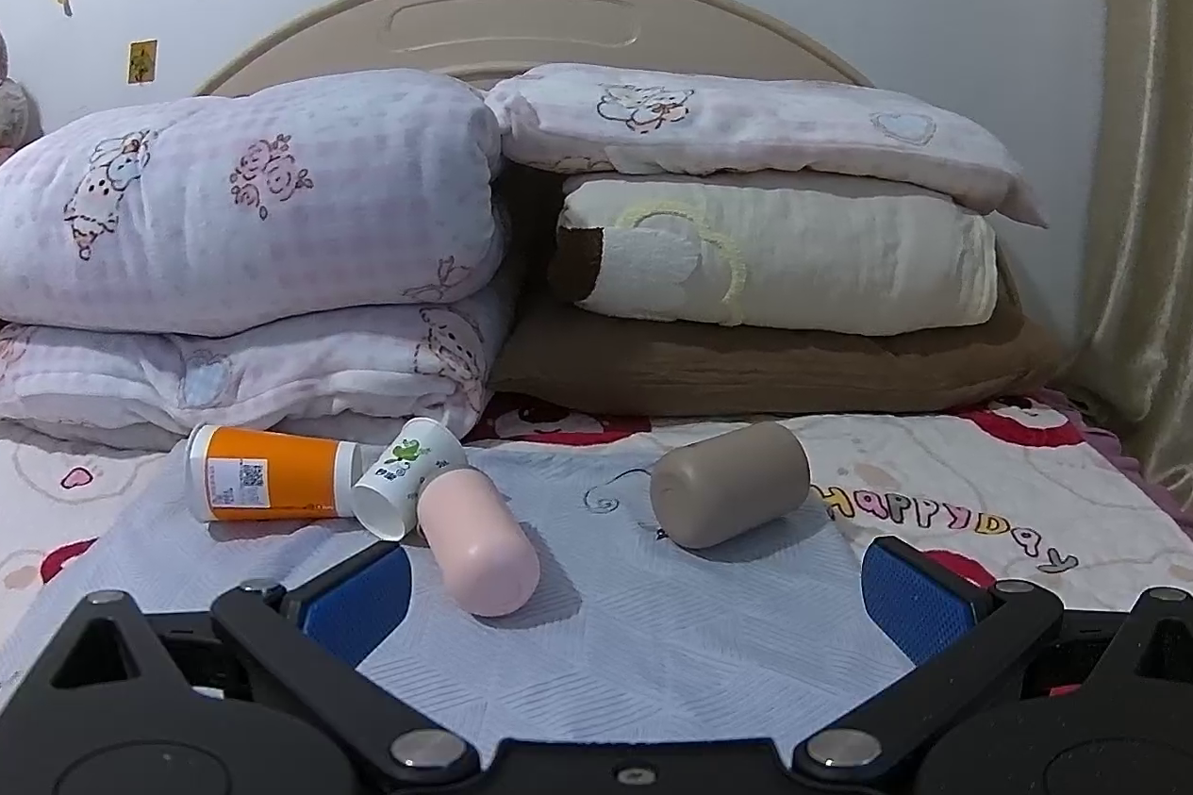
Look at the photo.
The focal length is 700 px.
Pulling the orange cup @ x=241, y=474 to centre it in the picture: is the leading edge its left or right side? right
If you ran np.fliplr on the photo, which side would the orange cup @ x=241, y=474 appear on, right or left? right
